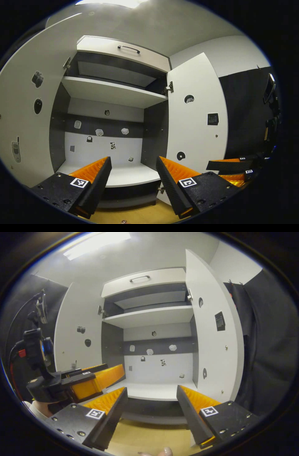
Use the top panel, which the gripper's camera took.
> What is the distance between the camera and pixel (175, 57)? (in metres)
1.846 metres
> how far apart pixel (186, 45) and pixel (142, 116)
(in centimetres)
207.0 centimetres
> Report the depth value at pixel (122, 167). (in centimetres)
49.9 centimetres
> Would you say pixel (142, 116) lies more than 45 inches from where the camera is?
nope
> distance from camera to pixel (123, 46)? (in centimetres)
37.4 centimetres
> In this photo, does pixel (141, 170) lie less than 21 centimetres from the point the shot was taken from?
nope
